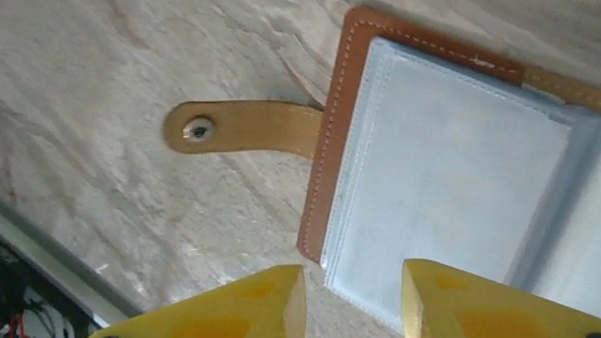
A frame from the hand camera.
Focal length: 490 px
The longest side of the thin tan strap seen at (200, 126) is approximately 0.054 m.
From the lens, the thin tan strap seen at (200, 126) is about 0.165 m away.
